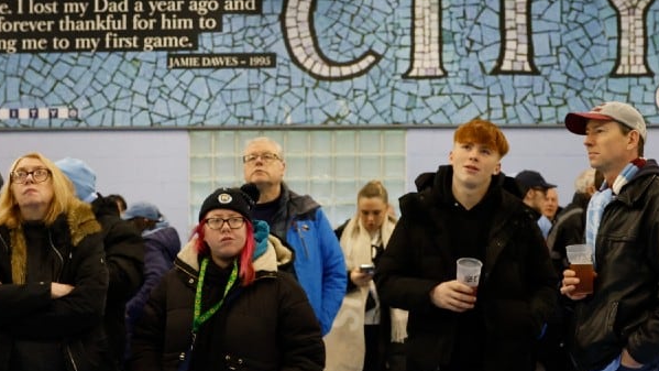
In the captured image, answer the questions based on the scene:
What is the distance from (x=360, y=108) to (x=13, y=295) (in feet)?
18.0

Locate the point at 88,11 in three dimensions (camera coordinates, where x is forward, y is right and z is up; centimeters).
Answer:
(849, -211, 153)

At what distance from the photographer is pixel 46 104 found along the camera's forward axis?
27.8 feet

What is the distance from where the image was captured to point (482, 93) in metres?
8.31

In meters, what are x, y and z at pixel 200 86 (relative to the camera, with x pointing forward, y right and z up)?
(8.43, -1.12, 0.86)

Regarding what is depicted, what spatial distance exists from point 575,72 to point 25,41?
4.80 metres

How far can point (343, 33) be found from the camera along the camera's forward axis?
837cm

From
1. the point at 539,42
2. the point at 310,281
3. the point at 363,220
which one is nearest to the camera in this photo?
the point at 310,281

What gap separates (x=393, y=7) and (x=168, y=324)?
18.8 feet

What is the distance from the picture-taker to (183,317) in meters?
3.08

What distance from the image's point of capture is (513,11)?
8.30m

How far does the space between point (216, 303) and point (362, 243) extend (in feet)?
7.63

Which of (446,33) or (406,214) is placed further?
(446,33)

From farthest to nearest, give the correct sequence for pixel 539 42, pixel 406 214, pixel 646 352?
1. pixel 539 42
2. pixel 406 214
3. pixel 646 352

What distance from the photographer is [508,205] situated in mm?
3308

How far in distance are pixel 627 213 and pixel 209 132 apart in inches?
230

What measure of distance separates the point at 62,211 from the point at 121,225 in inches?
10.2

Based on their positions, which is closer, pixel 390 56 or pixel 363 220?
pixel 363 220

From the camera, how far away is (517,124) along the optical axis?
829cm

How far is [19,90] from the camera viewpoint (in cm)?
848

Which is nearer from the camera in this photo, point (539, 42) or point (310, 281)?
point (310, 281)

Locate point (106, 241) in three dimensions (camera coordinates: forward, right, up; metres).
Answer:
(3.44, -0.79, -0.20)

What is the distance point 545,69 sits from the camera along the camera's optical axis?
8.30 meters
